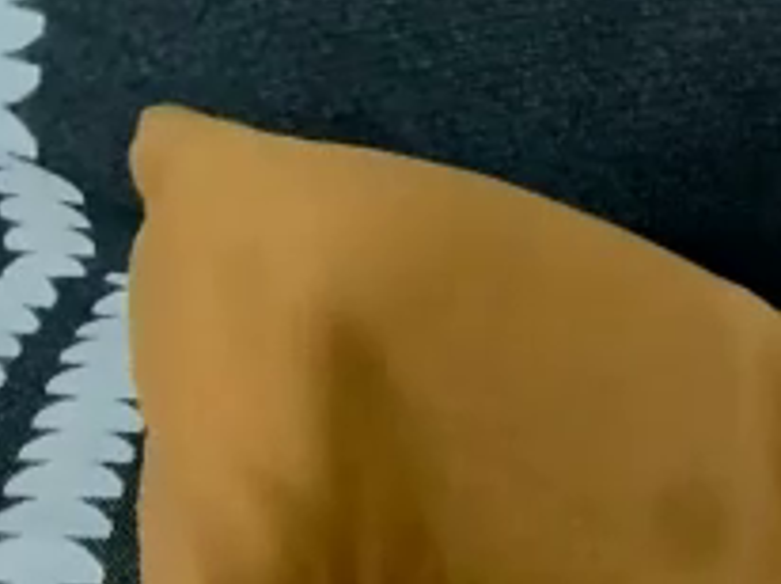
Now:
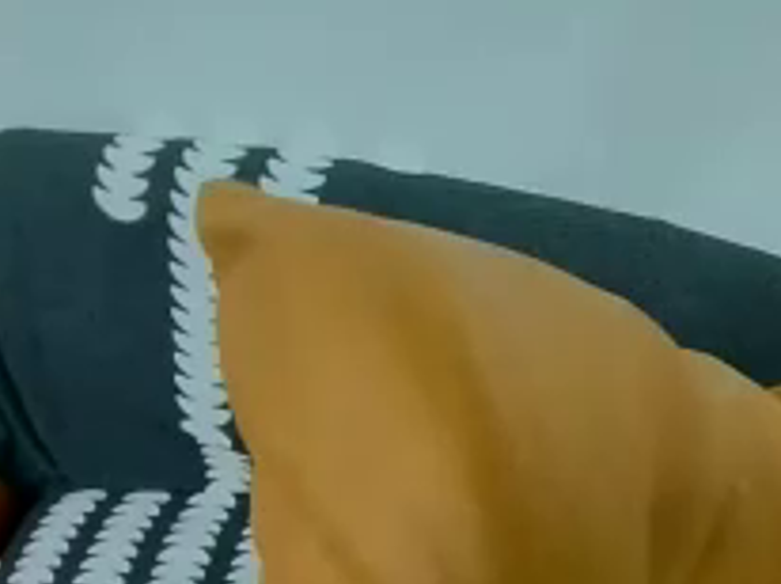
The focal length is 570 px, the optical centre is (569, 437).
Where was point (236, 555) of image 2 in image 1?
[47, 403]
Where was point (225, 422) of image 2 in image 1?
[30, 104]
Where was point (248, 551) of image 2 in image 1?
[73, 408]
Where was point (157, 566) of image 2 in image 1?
out of view
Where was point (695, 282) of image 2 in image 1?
out of view
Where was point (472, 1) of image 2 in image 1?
out of view
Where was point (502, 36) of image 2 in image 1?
out of view
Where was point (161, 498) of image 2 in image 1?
out of view
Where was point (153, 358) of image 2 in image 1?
out of view
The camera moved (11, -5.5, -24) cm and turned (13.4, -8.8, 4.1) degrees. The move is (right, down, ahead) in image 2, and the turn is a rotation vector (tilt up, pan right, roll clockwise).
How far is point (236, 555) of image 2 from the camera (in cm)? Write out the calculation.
In image 1: (47, 403)
Lens distortion: too large to triangulate
Depth by eye: about 44.2 cm
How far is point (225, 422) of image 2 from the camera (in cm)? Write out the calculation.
In image 1: (30, 104)
Lens distortion: too large to triangulate
Depth by eye: about 43.3 cm
